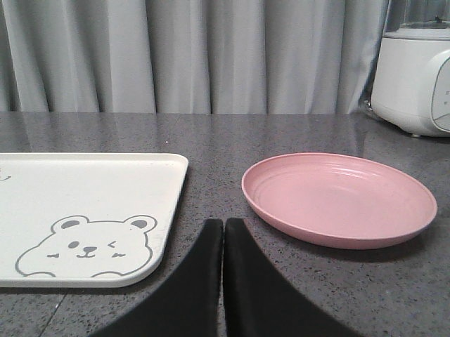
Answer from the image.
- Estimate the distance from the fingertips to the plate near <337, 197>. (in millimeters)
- 308 mm
